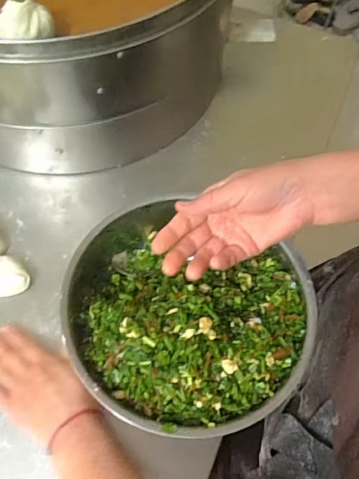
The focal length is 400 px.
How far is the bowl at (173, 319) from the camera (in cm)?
43.8
